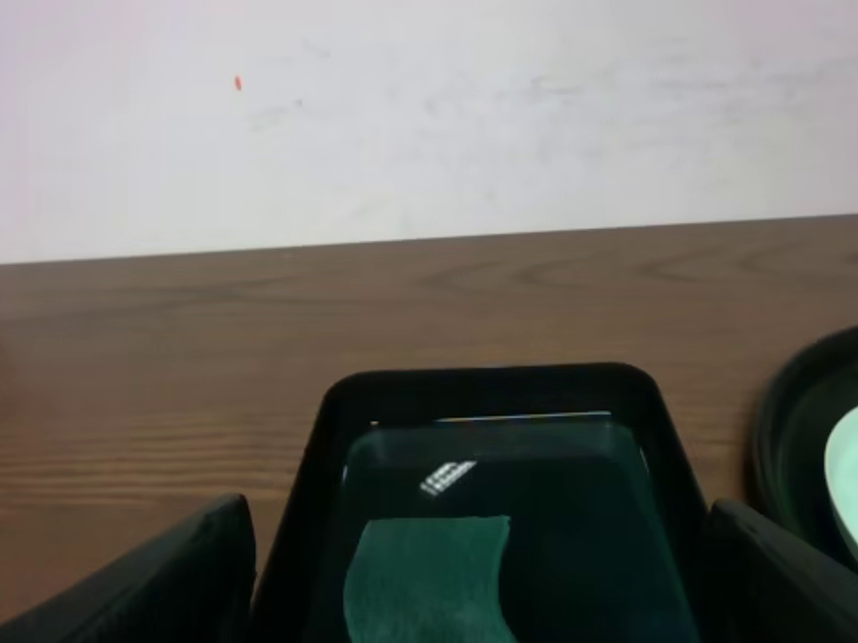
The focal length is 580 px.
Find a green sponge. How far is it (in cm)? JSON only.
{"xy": [420, 595], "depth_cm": 26.0}
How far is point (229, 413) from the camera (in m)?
0.384
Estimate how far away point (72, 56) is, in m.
0.513
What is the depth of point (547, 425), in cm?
35.2
